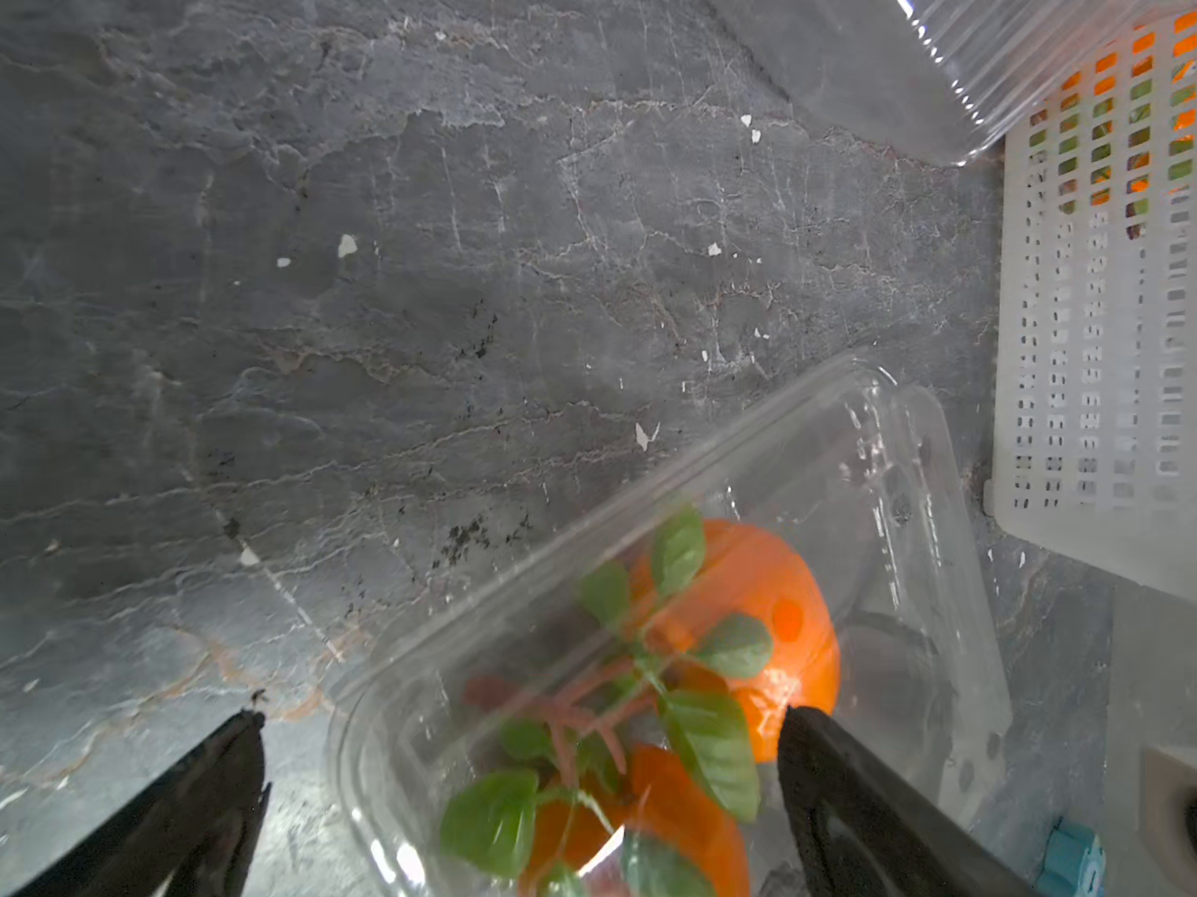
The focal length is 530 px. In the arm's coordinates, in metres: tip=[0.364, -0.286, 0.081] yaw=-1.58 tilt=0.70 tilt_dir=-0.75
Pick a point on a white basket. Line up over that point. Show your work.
White basket: pixel (1139, 371)
Spot straight below the gripper: (415, 648)
Error right in the picture ≈ 0.327 m
Error up in the picture ≈ 0.090 m
Picture right, in the arm's axes = (cos(yaw), sin(yaw)) = (cos(-1.58), sin(-1.58)) = (-0.009, -1.000)
Picture up, in the arm's axes = (-sin(yaw), cos(yaw)) = (1.000, -0.009)
Move = error right * picture right + error up * picture up = 0.327 * (-0.009, -1.000) + 0.090 * (1.000, -0.009) = (0.087, -0.328) m
Target = tip + move = (0.364, -0.286) + (0.087, -0.328) = (0.451, -0.614) m
Length of the move = sqrt(0.087^2 + (-0.328)^2) = 0.339 m
Lined up to begin with (within 0.02 m)? 0.339 >= 0.02, so no
